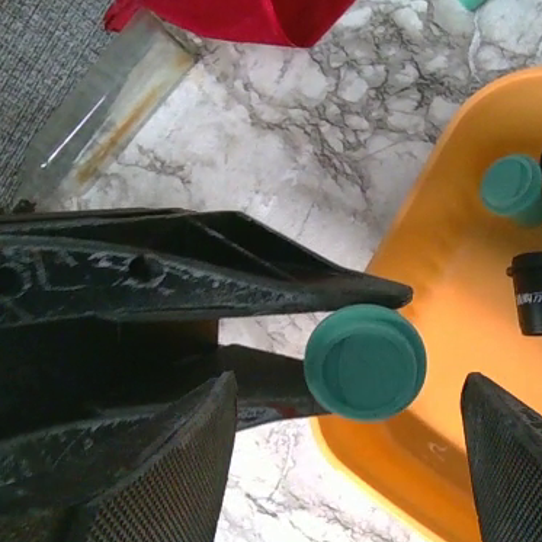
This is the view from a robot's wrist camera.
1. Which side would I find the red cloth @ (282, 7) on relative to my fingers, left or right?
left
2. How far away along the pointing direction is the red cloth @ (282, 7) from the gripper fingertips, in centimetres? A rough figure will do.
43cm
